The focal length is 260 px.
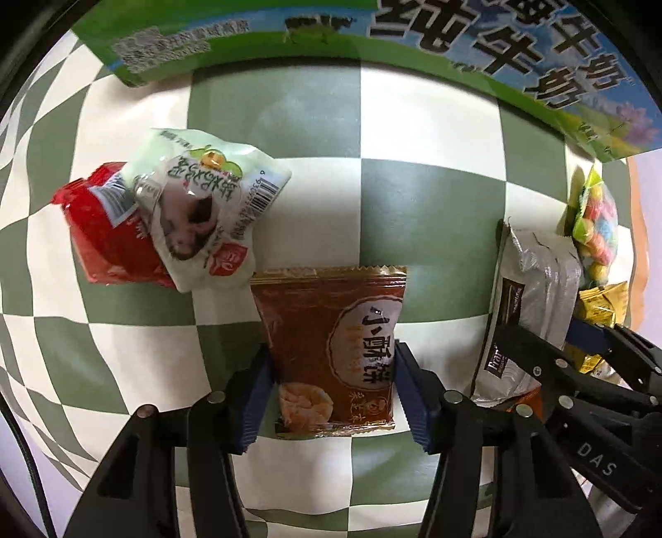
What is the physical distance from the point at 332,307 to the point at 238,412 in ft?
0.171

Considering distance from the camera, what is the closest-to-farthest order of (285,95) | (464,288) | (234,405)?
1. (234,405)
2. (285,95)
3. (464,288)

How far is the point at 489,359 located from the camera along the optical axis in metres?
0.110

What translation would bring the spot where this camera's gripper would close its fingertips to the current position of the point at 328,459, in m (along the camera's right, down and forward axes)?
(-0.003, 0.085, 0.009)

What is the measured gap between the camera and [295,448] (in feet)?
0.445

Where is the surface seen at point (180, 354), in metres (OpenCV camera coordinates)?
(-0.082, 0.040, 0.115)

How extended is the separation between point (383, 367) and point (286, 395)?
0.148 feet

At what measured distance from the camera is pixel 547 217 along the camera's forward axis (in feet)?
0.383

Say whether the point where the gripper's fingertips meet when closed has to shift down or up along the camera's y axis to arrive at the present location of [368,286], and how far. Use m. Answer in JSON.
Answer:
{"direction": "up", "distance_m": 0.033}

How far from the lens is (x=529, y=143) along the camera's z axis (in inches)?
4.20

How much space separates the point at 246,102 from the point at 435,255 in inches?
4.50

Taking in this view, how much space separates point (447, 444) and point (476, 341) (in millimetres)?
86

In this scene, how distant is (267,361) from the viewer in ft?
0.321

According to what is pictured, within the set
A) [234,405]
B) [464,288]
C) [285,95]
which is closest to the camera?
[234,405]

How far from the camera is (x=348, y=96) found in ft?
0.315

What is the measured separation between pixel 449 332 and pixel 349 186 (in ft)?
0.287

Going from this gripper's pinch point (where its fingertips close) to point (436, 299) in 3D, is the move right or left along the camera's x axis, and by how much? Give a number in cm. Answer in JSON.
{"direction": "right", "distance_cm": 5.0}

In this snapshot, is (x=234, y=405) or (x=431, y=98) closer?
(x=234, y=405)

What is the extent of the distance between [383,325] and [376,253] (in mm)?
32

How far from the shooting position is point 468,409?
0.217ft

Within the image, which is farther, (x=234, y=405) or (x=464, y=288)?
(x=464, y=288)

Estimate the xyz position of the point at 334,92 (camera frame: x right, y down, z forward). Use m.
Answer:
(0.001, -0.088, 0.095)

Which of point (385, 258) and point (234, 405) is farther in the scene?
point (385, 258)

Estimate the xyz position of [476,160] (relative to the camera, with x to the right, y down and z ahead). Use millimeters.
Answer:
(75, -63, 107)

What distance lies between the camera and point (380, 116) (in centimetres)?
9.9

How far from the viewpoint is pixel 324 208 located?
10.6 centimetres

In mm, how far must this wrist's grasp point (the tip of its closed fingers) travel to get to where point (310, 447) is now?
73
